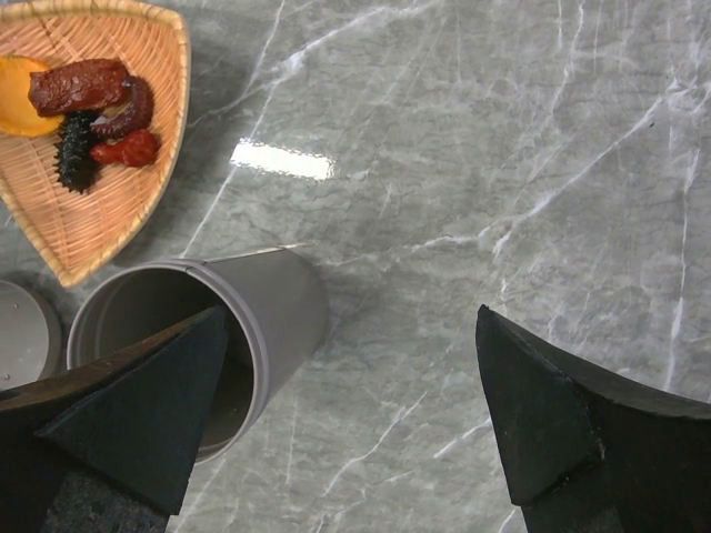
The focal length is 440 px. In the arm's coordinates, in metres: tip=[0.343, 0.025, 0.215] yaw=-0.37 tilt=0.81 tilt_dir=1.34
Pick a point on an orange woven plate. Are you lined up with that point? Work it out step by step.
Orange woven plate: at (100, 222)
Spot straight below the gripper: (396, 266)
Offset right in the picture ~ -0.244 m
Offset up in the picture ~ 0.035 m
Picture right, in the arm's axes = (cos(yaw), sin(yaw)) = (cos(-0.37), sin(-0.37)) = (0.932, -0.362)
Picture up, in the arm's axes = (-sin(yaw), cos(yaw)) = (0.362, 0.932)
Move = offset right * picture right + offset up * picture up = -0.244 * (0.932, -0.362) + 0.035 * (0.362, 0.932) = (-0.215, 0.121) m
New position = tip + move = (0.343, 0.025) + (-0.215, 0.121) = (0.128, 0.146) m
Length of the move = sqrt((-0.215)**2 + 0.121**2) = 0.247 m
Lined up (within 0.02 m)? 0.247 >= 0.02, so no
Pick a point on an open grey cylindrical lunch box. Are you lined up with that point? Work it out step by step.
Open grey cylindrical lunch box: at (261, 311)
Spot straight below the gripper: (396, 266)
Offset right in the picture ~ -0.058 m
Offset up in the picture ~ -0.013 m
Picture right, in the arm's axes = (cos(yaw), sin(yaw)) = (cos(-0.37), sin(-0.37)) = (0.932, -0.362)
Picture up, in the arm's axes = (-sin(yaw), cos(yaw)) = (0.362, 0.932)
Move = offset right * picture right + offset up * picture up = -0.058 * (0.932, -0.362) + (-0.013) * (0.362, 0.932) = (-0.059, 0.009) m
New position = tip + move = (0.343, 0.025) + (-0.059, 0.009) = (0.284, 0.034) m
Length of the move = sqrt((-0.059)**2 + 0.009**2) = 0.060 m
Lined up (within 0.02 m)? 0.060 >= 0.02, so no
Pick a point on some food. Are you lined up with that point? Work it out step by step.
Food: at (94, 106)
Spot straight below the gripper: (396, 266)
Offset right in the picture ~ -0.237 m
Offset up in the picture ~ 0.128 m
Picture right, in the arm's axes = (cos(yaw), sin(yaw)) = (cos(-0.37), sin(-0.37)) = (0.932, -0.362)
Picture up, in the arm's axes = (-sin(yaw), cos(yaw)) = (0.362, 0.932)
Move = offset right * picture right + offset up * picture up = -0.237 * (0.932, -0.362) + 0.128 * (0.362, 0.932) = (-0.175, 0.205) m
New position = tip + move = (0.343, 0.025) + (-0.175, 0.205) = (0.168, 0.230) m
Length of the move = sqrt((-0.175)**2 + 0.205**2) = 0.270 m
Lined up (within 0.02 m)? 0.270 >= 0.02, so no
